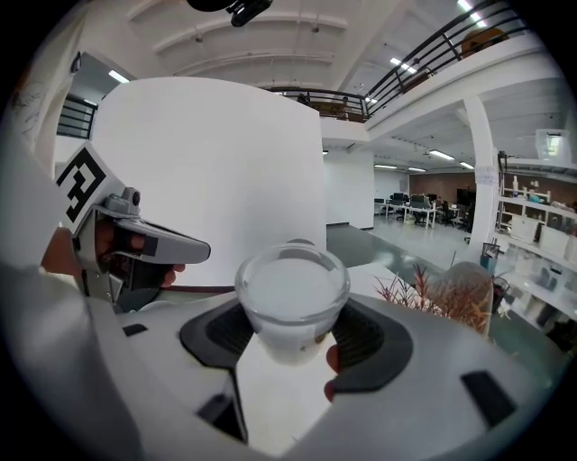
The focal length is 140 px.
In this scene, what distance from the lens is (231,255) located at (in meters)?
1.437

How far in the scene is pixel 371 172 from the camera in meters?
4.072

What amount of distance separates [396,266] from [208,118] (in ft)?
10.712

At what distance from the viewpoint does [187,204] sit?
4.176 feet

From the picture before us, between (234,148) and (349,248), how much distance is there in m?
2.621

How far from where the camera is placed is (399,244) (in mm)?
2751

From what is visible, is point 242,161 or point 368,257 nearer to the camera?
point 242,161

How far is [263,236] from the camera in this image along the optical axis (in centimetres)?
141.1

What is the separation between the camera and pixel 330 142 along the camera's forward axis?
3219mm

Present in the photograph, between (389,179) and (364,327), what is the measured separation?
694.4 cm

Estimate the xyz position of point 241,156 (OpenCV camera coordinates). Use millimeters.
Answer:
(-481, -712, 1225)

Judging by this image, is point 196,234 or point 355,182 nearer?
point 196,234

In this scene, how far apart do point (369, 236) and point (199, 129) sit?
388.9cm

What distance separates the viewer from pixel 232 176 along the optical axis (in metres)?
1.258

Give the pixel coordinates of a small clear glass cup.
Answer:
(291, 296)

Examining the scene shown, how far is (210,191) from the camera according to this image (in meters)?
1.270

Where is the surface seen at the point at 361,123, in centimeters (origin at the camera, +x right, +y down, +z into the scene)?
(174.5, -250.1, 257.3)
